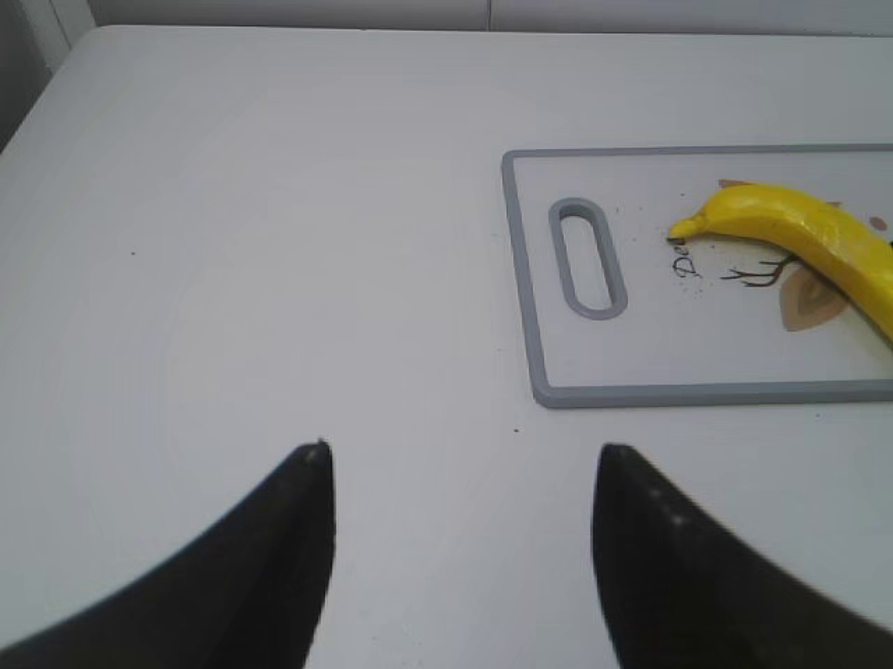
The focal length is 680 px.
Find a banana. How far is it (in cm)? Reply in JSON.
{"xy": [776, 215], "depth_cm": 44.9}
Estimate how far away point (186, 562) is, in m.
0.080
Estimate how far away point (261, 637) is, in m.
0.080
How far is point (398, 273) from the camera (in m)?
0.453
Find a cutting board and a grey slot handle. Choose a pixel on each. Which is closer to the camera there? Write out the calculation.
Cutting board: pixel (636, 319), depth ≈ 42.6 cm
Grey slot handle: pixel (581, 208), depth ≈ 49.2 cm
Comparison: 42.6 < 49.2
Closer: cutting board
